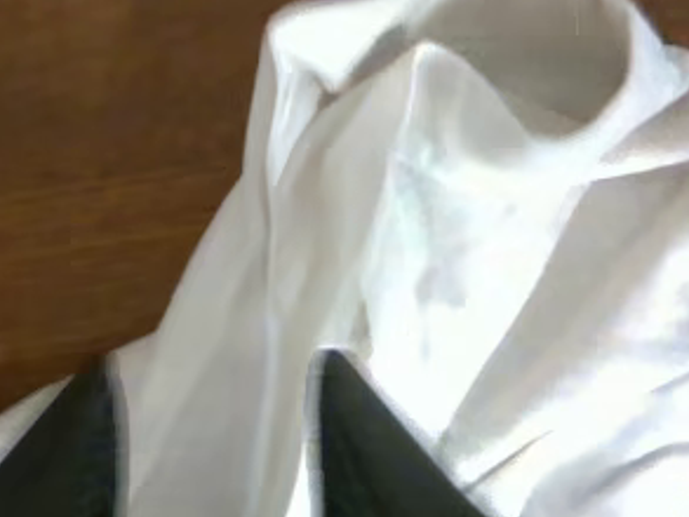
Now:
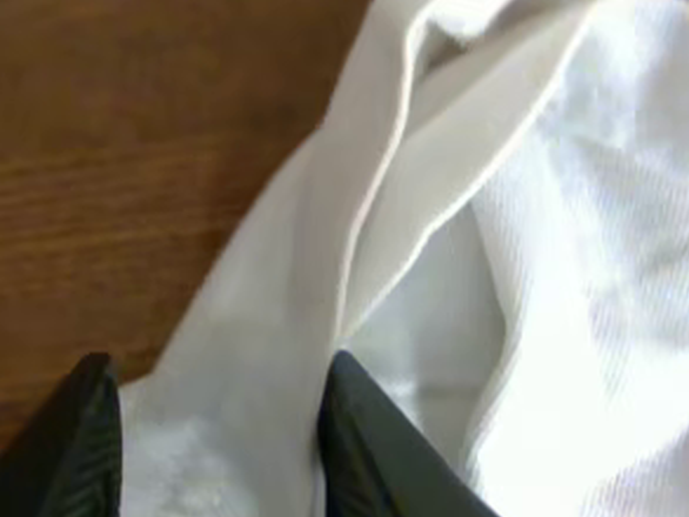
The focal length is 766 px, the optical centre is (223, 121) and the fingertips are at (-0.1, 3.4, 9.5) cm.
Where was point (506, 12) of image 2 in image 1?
[357, 69]
